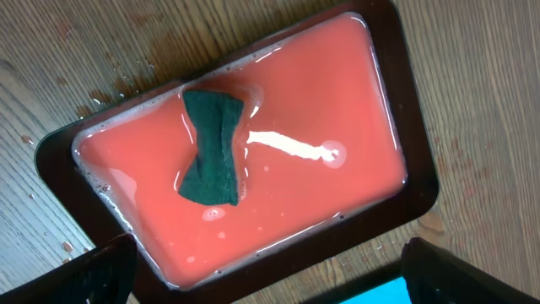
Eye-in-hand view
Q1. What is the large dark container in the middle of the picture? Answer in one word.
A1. Tray

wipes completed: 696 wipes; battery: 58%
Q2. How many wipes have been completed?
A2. 696 wipes

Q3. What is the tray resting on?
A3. The tray is on a wooden surface.

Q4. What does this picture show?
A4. A dark tray of pinkish-red liquid with a dark green, sponge-like piece in it sits on a wooden surface, with dark gripper fingers at the bottom corners.

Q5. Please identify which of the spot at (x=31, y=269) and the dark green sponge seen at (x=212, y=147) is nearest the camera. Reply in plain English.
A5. Between the dark green sponge seen at (x=212, y=147) and the spot at (x=31, y=269), the nearer to the camera turns out to be the dark green sponge seen at (x=212, y=147).

